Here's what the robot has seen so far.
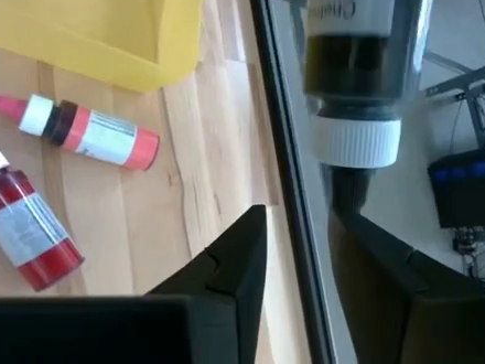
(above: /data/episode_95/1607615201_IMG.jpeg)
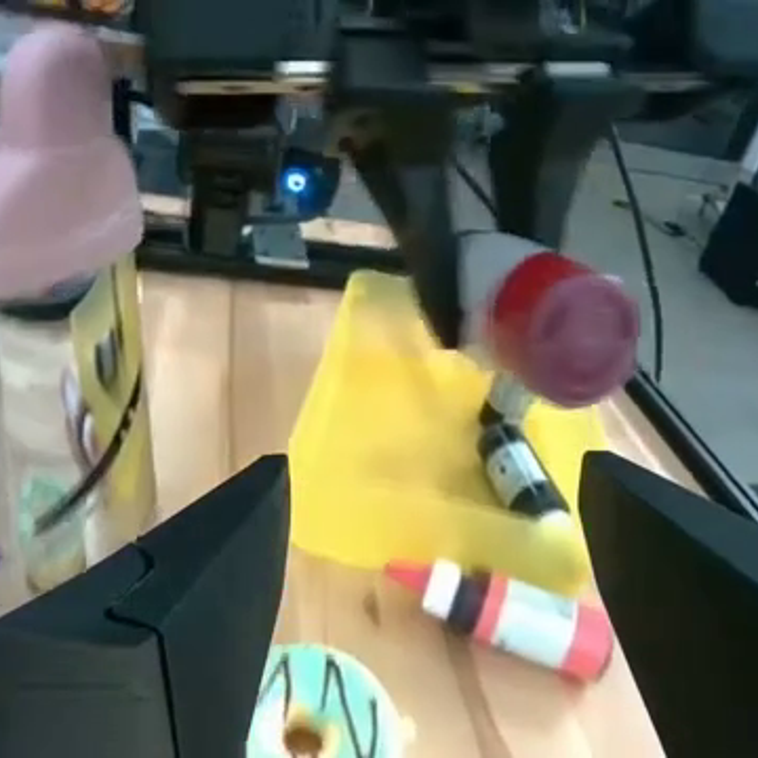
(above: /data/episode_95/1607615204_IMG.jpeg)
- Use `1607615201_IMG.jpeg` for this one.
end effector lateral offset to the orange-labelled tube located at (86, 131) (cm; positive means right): -14.6
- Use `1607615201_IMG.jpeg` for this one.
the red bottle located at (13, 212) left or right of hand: left
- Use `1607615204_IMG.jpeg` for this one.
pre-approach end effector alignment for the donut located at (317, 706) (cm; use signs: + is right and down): (-3.9, 17.5)
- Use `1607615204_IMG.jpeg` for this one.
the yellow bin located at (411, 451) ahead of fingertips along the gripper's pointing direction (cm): 33.9
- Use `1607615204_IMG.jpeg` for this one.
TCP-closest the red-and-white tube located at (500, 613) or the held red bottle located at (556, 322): held red bottle
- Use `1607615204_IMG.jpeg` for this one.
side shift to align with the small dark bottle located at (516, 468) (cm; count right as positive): 7.4
